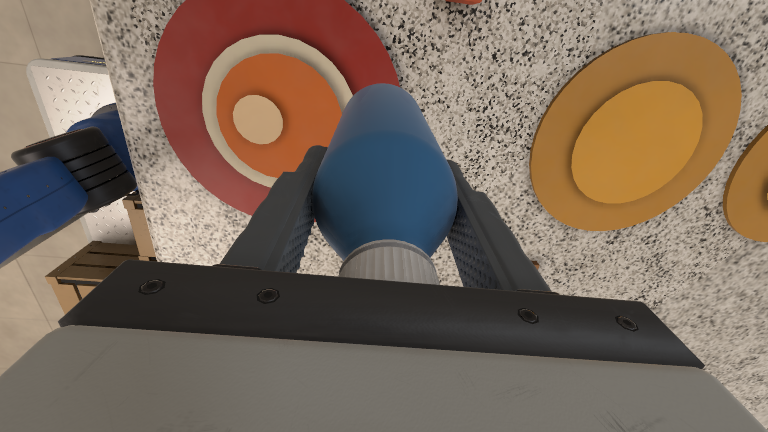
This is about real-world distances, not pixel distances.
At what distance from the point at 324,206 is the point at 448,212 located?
0.051m

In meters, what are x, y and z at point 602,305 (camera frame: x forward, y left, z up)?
(0.082, -0.054, -0.022)

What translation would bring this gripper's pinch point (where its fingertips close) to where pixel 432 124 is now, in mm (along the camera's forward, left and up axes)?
(304, -76, 113)

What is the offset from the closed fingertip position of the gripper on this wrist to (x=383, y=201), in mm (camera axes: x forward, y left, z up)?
(-90, -1, -23)

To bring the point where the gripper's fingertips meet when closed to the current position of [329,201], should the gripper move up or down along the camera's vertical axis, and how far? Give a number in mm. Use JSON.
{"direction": "down", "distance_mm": 22}

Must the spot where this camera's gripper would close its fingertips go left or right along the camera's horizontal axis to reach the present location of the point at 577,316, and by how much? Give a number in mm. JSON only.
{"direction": "right", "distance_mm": 47}

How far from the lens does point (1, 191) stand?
17.28 inches

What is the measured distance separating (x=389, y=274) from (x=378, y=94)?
162 millimetres

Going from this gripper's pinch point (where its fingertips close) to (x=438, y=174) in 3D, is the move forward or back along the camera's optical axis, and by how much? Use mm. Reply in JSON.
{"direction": "back", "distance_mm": 72}

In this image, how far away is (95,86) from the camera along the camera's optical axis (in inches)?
34.69

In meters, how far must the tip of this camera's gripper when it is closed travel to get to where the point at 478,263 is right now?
0.103

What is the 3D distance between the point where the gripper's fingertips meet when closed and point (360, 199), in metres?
0.090

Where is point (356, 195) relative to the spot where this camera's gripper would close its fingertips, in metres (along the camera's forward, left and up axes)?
(-0.085, 0.009, -0.021)

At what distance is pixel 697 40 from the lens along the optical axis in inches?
18.02

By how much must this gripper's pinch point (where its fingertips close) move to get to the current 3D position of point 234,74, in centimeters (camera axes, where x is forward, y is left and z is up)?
(24.0, 20.1, 16.4)

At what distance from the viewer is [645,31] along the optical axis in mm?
457

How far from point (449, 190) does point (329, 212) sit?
0.166 ft

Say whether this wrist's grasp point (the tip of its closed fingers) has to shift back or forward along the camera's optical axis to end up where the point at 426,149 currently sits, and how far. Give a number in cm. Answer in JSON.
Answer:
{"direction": "back", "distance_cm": 7.0}

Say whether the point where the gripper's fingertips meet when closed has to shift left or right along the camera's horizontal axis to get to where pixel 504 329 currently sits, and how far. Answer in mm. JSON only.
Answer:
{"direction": "right", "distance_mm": 27}

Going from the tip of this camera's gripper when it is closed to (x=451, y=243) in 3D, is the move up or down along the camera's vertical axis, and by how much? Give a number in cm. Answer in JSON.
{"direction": "down", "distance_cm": 4.1}
